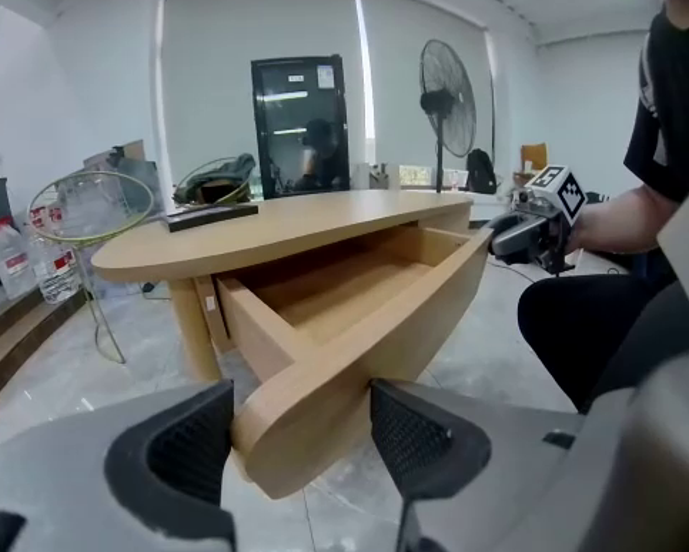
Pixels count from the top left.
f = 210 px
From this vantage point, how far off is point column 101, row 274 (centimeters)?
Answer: Around 12.9 cm.
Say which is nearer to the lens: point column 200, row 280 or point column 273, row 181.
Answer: Point column 200, row 280.
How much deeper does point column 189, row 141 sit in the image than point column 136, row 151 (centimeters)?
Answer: Around 27.3 cm.
